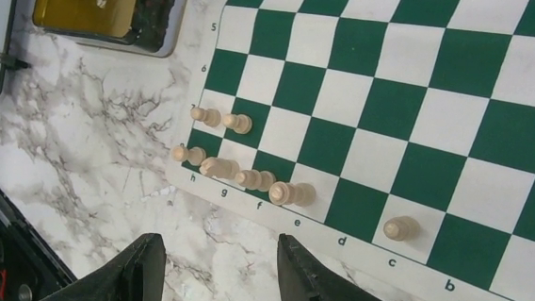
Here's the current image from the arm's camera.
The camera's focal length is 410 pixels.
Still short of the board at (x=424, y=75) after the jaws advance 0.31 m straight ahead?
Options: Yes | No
No
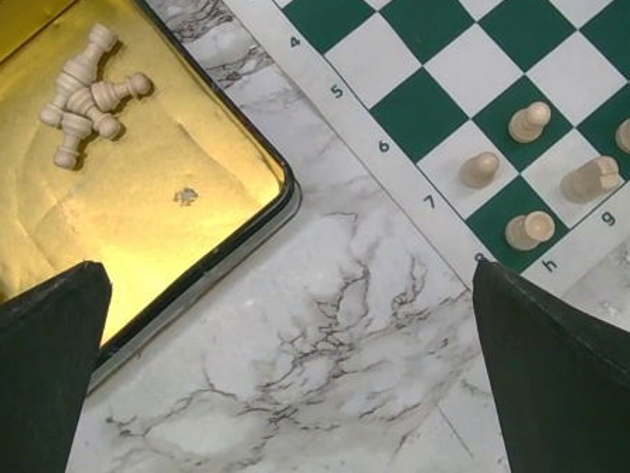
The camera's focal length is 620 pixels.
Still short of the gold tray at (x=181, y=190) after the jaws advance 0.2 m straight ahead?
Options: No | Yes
No
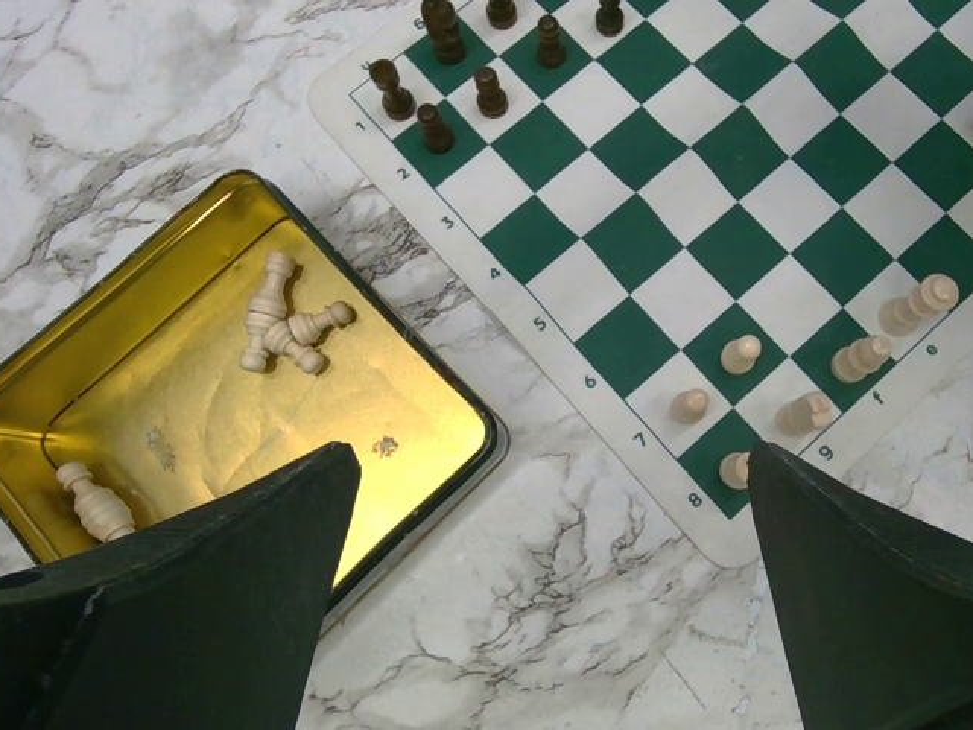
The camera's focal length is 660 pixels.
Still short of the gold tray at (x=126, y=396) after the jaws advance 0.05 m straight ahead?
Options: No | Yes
Yes
